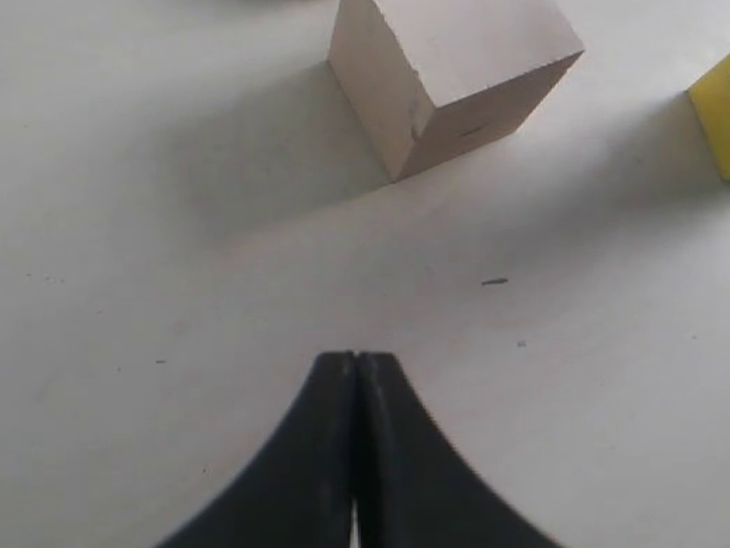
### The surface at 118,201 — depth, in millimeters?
325 mm.

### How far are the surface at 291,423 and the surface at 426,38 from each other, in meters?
0.232 m.

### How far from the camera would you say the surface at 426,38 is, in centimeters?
28.8 cm.

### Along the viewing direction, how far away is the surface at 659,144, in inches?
15.3 in.

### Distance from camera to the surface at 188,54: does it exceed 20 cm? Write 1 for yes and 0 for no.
1

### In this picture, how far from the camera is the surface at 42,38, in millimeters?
340 mm.

